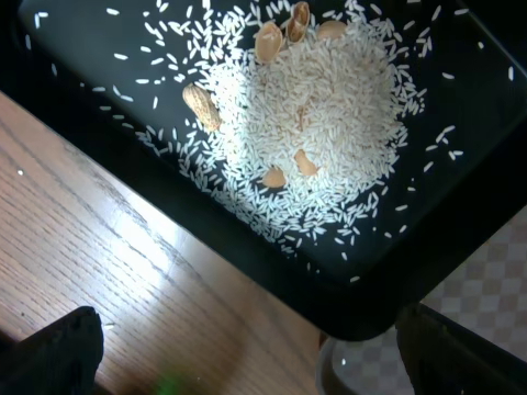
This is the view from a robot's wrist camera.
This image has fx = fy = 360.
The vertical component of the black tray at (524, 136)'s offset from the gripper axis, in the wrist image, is 1.7 cm up.
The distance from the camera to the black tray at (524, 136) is 19.6 cm.
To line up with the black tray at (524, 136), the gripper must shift right.
